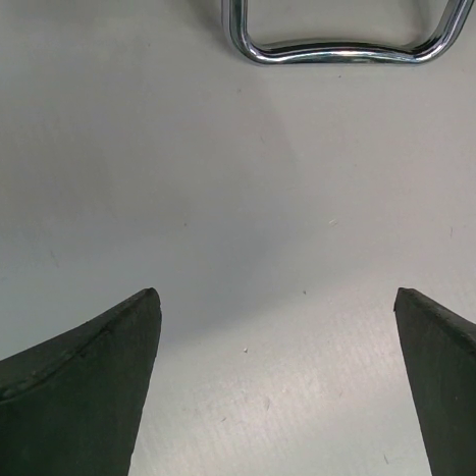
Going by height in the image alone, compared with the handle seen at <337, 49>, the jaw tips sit lower.
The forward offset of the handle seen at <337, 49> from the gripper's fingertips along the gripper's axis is 12 centimeters.
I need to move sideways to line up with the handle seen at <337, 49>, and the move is 3 centimeters to the right.
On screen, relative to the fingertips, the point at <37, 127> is higher.
